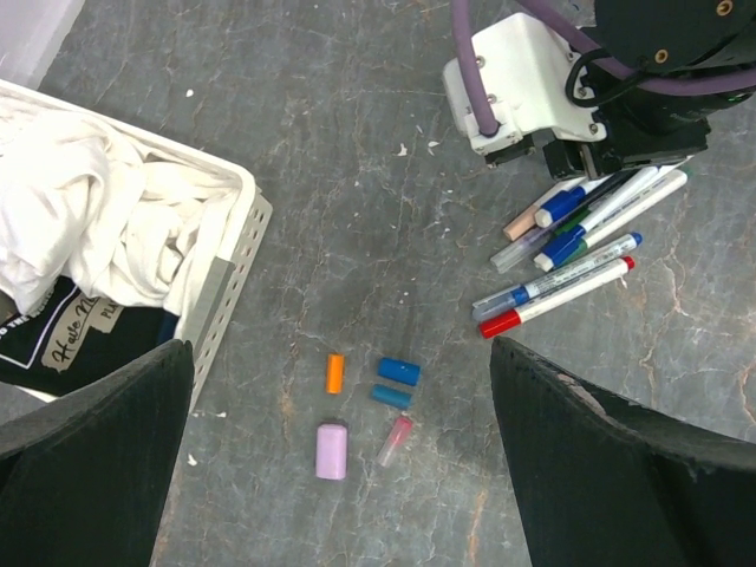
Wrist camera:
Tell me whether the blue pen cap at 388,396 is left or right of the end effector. The answer is right.
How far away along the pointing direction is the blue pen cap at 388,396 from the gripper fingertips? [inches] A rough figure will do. Estimated 4 in.
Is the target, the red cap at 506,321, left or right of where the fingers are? It's right for the red cap at 506,321.
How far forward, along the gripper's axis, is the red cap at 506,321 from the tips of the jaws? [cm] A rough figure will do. Roughly 14 cm ahead of the tips.
